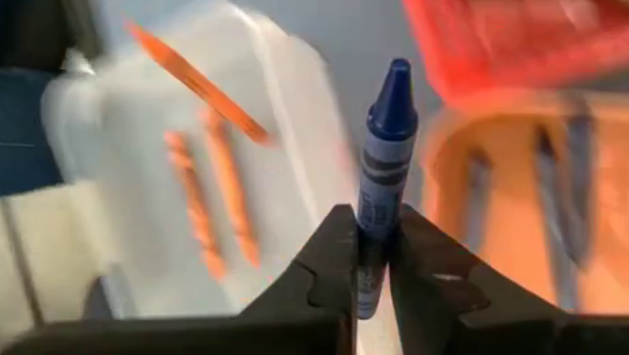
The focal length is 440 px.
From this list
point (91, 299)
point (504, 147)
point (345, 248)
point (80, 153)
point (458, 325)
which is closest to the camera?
point (458, 325)

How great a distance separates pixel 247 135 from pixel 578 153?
0.154m

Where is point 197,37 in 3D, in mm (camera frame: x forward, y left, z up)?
(235, 62, 75)

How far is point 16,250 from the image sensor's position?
1.817m

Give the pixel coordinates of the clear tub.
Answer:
[298,83]

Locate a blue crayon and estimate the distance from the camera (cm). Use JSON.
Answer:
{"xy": [382, 151], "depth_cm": 7.7}

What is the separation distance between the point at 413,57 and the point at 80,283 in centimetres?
177.7

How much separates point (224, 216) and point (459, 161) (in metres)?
0.143

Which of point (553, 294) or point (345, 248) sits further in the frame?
point (553, 294)

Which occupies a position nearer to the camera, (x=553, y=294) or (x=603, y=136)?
(x=603, y=136)

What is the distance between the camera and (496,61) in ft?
0.586

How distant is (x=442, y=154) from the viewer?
158 mm

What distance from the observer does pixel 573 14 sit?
166 mm

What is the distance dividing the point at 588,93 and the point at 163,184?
0.220 meters

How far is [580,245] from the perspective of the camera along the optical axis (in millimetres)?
181

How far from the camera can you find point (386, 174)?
0.080 meters

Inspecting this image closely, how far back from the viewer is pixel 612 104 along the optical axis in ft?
0.559

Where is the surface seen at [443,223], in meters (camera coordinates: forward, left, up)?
(0.180, -0.053, -0.019)

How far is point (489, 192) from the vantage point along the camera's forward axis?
0.196 meters
